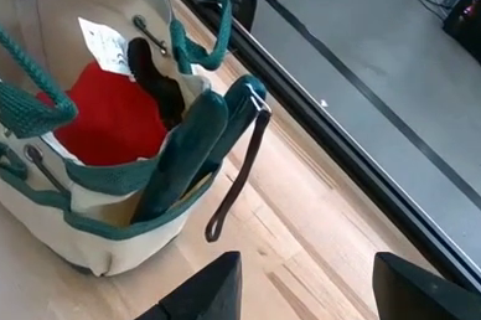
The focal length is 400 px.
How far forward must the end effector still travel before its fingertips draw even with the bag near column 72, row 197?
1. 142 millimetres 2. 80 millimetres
2. 80 millimetres
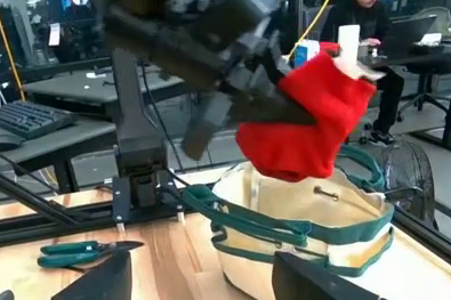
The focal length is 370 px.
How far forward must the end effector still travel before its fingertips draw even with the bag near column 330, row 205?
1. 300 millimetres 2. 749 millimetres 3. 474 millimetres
1. 300 millimetres
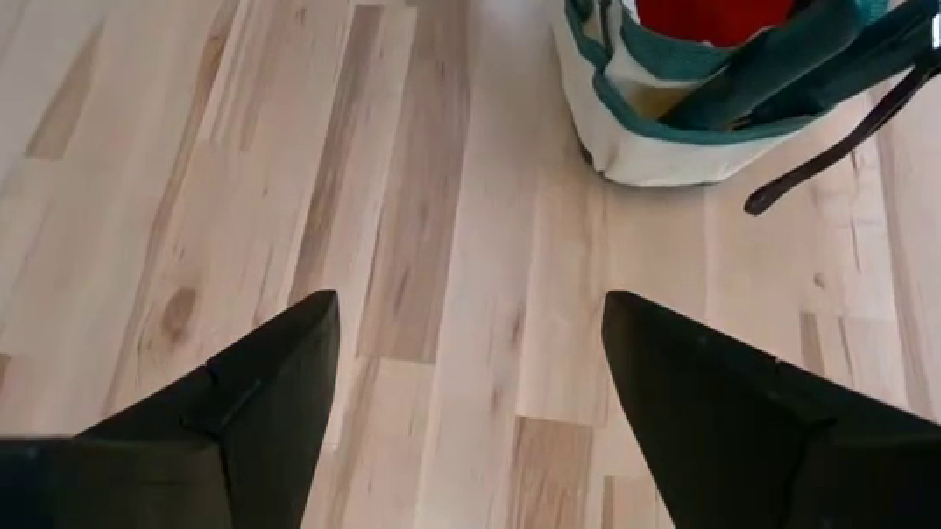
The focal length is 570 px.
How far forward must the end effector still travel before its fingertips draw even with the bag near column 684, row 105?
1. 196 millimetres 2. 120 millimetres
2. 120 millimetres
